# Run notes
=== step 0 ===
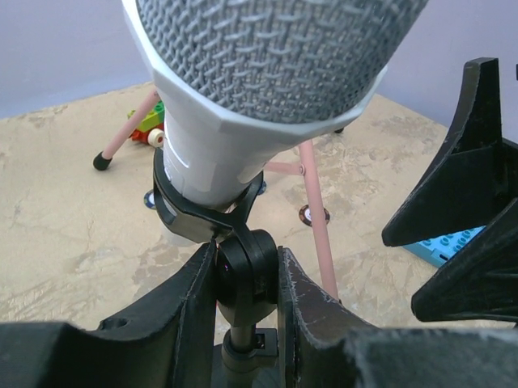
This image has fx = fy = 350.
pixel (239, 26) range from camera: 6 centimeters
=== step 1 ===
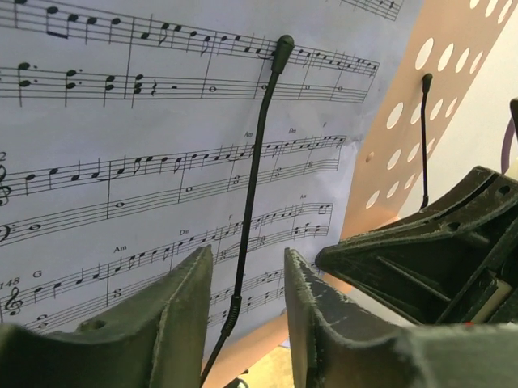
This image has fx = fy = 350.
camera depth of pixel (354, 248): 21 centimeters
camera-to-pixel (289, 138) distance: 17 centimeters
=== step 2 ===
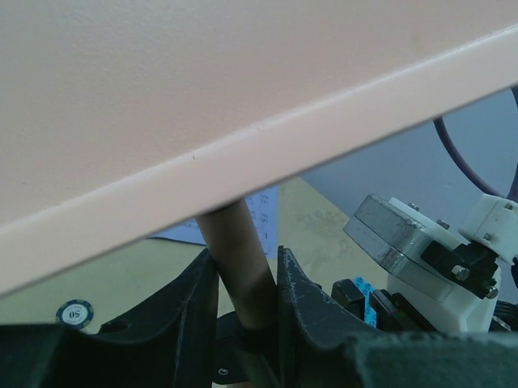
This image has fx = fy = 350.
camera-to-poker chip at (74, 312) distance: 42 centimeters
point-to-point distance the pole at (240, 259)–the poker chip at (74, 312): 38 centimeters
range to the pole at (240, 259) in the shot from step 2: 12 centimeters
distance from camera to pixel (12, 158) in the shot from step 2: 9 centimeters
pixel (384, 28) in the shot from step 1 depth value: 18 centimeters
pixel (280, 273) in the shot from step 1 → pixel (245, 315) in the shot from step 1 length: 3 centimeters
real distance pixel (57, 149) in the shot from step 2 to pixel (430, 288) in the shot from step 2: 15 centimeters
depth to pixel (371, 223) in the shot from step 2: 16 centimeters
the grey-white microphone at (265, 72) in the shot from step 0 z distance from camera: 7 centimeters
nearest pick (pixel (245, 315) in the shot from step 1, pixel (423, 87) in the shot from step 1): Pixel (245, 315) in the shot from step 1
